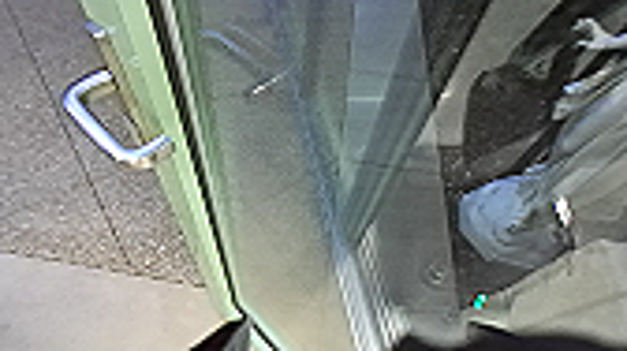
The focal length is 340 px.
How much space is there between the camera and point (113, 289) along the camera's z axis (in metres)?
1.136

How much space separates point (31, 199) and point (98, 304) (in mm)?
514

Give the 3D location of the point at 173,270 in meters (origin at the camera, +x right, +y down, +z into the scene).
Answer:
(-0.488, 0.337, 1.185)

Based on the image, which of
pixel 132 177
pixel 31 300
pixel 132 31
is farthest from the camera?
pixel 132 177

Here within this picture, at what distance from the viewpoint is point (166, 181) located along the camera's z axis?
63.8 cm

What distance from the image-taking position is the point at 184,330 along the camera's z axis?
1.077 m

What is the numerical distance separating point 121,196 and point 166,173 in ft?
2.889

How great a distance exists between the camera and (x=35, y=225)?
4.005 feet

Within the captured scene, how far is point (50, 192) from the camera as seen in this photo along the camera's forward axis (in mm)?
1289

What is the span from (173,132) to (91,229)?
1.038 metres

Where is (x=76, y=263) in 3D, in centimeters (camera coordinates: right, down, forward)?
(-81.8, 30.6, 116.7)

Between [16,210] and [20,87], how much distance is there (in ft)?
1.925

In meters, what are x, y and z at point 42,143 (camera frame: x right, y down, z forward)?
(-1.092, -0.127, 1.364)

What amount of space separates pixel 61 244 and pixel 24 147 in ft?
1.573

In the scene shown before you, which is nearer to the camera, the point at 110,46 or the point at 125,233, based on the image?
the point at 110,46

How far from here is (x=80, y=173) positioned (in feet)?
4.366

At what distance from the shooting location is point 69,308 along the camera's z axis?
1.089m

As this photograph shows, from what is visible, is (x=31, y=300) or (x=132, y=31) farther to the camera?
(x=31, y=300)

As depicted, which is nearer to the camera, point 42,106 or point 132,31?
point 132,31

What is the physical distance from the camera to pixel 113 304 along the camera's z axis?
1.109m

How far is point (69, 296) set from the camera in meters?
1.109

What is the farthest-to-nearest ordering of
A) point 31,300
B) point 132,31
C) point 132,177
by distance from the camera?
point 132,177
point 31,300
point 132,31

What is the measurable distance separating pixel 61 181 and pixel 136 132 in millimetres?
1079
